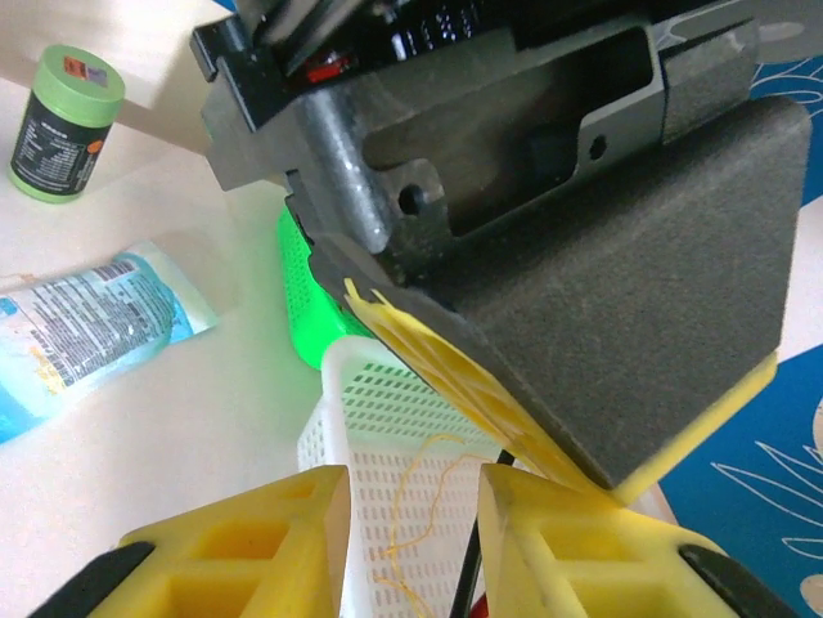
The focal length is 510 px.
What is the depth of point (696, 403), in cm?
6.5
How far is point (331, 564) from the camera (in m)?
0.08
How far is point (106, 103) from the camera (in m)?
0.34
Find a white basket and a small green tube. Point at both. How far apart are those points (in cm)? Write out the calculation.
White basket: pixel (376, 415), depth ≈ 44.1 cm
Small green tube: pixel (79, 93), depth ≈ 32.5 cm
Difference in the image plane ≈ 29.8 cm
Depth difference = 44.1 − 32.5 = 11.6 cm
Distance = √(difference in the image plane² + depth difference²) = √(29.8² + 11.6²) = 32.0 cm
